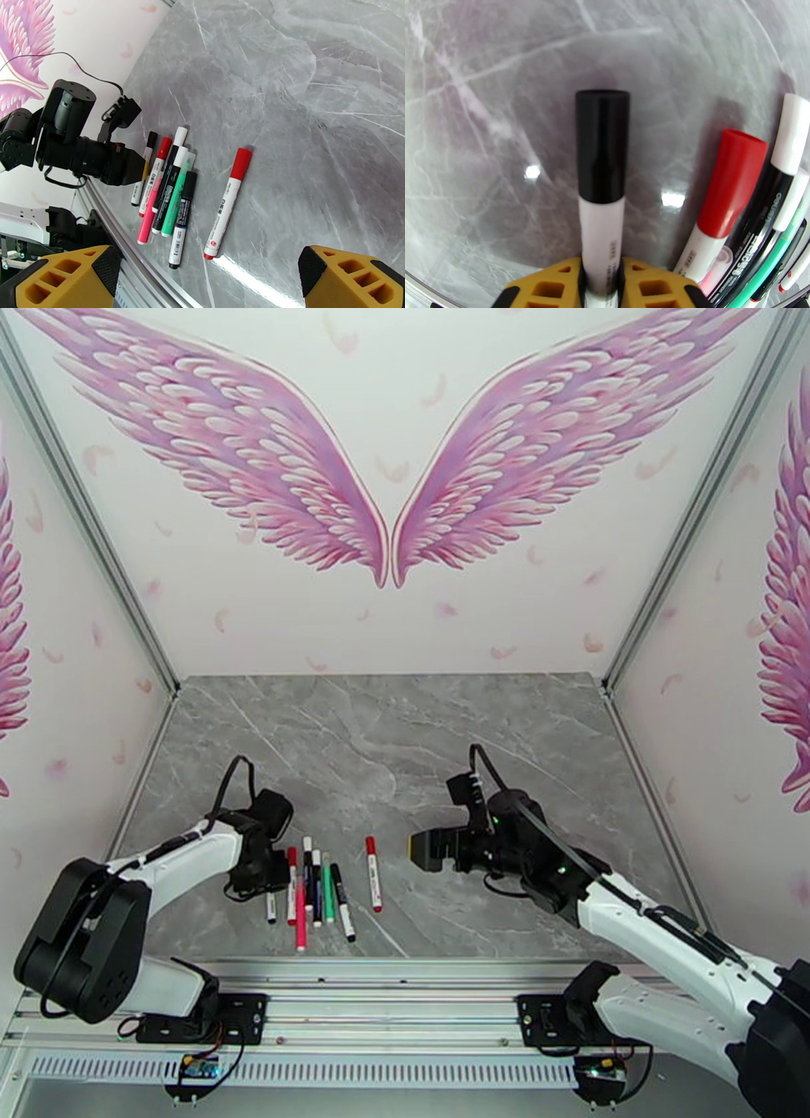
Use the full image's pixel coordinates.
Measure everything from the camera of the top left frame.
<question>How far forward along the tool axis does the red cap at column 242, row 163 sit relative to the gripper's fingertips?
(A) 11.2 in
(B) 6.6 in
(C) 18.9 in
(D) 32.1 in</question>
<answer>B</answer>
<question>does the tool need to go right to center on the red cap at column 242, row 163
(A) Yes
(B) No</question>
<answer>A</answer>
